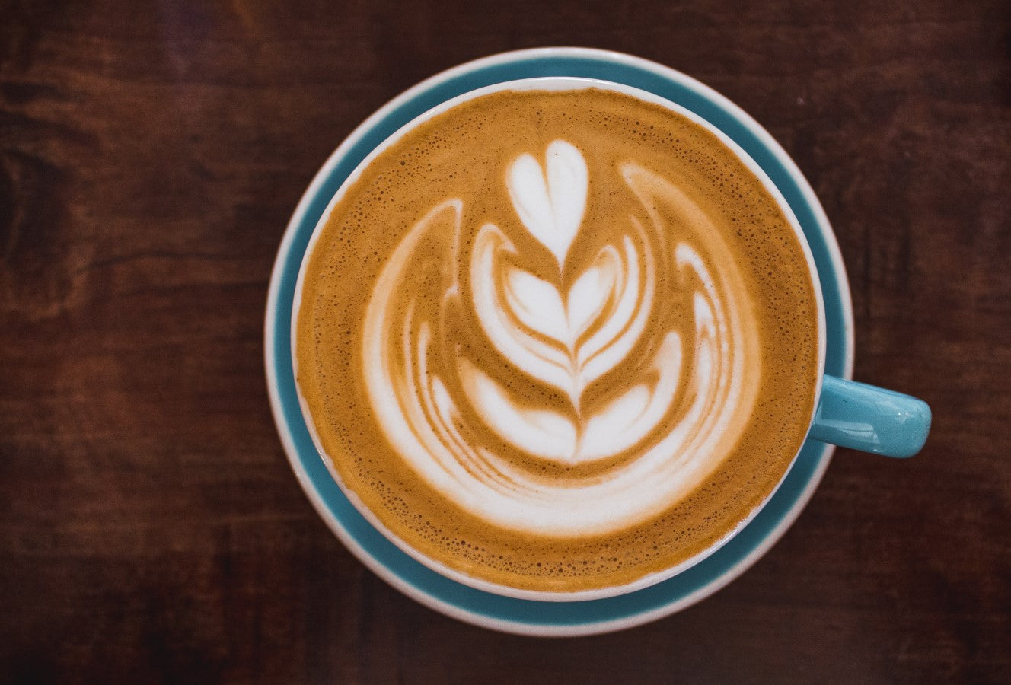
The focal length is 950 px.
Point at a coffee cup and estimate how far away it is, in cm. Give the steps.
Location: (827, 405)
Edge pixels: (321, 224), (918, 446)
Span in pixels = √((918 - 321)² + (446 - 224)²) = 637 px
True span ≈ 13.2 cm
Distance from the camera = focal length × true span / span in pixels = 950 × 13.2 / 637 = 19.7 cm
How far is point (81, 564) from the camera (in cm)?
23.8
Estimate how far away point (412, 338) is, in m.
0.199
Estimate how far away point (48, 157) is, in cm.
23.9
